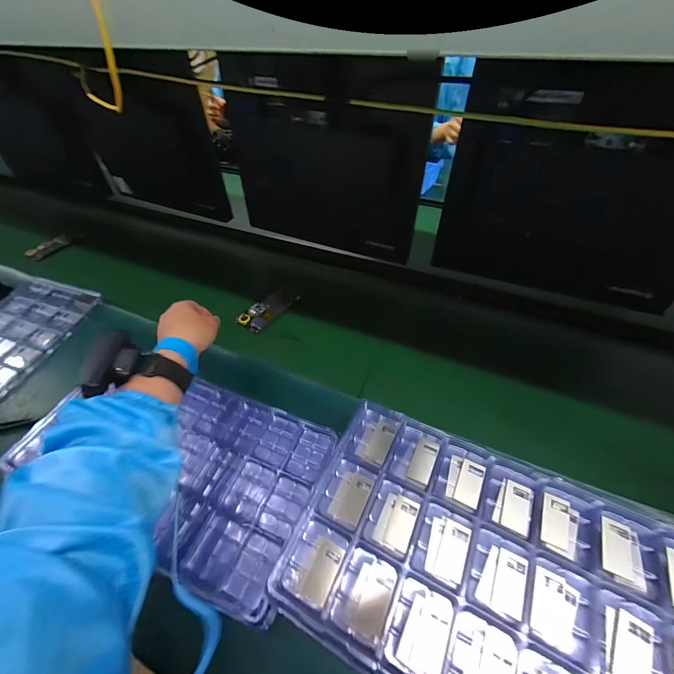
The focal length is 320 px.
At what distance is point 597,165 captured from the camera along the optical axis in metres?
0.424

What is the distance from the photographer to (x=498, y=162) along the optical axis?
470 millimetres

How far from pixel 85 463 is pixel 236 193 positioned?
2.155 ft

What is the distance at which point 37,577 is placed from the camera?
0.653 ft

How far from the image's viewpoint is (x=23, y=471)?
25.1 centimetres

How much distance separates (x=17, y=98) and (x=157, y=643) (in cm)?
115.9

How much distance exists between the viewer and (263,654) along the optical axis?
1.084ft

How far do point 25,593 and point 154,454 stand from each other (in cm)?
10.2

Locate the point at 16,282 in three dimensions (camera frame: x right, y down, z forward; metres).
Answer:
(-0.705, -0.119, 0.714)

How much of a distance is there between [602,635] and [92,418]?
441mm

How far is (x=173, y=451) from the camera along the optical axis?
29.1 centimetres

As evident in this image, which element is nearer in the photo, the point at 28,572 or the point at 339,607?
the point at 28,572

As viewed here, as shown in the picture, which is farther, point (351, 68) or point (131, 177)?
point (131, 177)

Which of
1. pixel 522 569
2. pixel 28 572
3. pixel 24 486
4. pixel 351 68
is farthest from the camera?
pixel 351 68

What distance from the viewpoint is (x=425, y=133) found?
1.585ft

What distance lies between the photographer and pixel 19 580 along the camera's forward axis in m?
0.198

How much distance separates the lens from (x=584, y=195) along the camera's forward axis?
0.449 metres

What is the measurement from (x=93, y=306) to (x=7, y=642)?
612 mm

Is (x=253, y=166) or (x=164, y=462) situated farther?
(x=253, y=166)

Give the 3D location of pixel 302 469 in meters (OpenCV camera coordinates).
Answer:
(-0.043, 0.163, 0.399)

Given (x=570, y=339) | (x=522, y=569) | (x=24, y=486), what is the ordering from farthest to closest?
(x=570, y=339), (x=522, y=569), (x=24, y=486)

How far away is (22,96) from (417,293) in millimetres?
1049

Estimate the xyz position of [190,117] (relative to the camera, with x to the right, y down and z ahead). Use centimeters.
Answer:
(-29.2, -43.6, 64.6)
